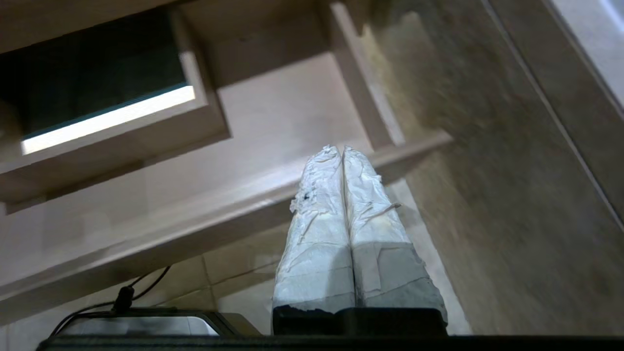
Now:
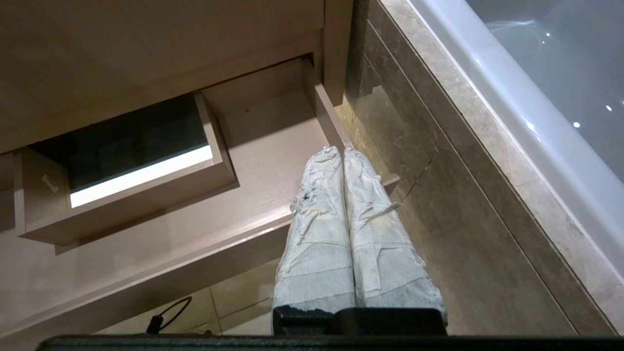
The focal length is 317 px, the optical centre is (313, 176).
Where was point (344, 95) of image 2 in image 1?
[366, 25]
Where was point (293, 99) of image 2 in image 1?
[302, 26]
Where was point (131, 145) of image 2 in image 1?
[99, 80]
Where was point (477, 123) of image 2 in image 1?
[601, 55]
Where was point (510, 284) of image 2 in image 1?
[594, 290]
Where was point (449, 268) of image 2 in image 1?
[489, 249]
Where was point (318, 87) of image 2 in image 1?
[336, 7]
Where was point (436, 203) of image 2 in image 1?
[487, 170]
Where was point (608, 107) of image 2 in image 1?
out of view
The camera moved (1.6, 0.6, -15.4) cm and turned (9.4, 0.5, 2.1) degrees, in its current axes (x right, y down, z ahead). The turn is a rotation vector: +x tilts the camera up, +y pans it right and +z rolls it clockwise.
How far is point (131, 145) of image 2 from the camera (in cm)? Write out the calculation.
In image 1: (99, 80)
Lens distortion: small
Corrected for the turn = (99, 80) rotated by (-9.4, -0.5, -2.1) degrees = (100, 142)
Parallax in x = 100 − 131 = -31 px
Pixels from centre = 100 − 313 = -213 px
Depth = (focal length × move right − pixels from centre × move ahead) / parallax = (317 × 1.6 − (-213) × (-15.4)) / (-31) = (507.2 − 3280.2) / (-31) = -2773 / (-31) = 89.5 cm
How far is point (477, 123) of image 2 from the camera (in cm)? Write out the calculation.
In image 1: (601, 55)
Lens distortion: small
Corrected for the turn = (601, 55) rotated by (-9.4, -0.5, -2.1) degrees = (579, 103)
Parallax in x = 579 − 477 = 102 px
Pixels from centre = 579 − 313 = 266 px
Depth = (focal length × move right − pixels from centre × move ahead) / parallax = (317 × 1.6 − 266 × (-15.4)) / 102 = (507.2 − (-4096.4)) / 102 = 4603.6 / 102 = 45.1 cm
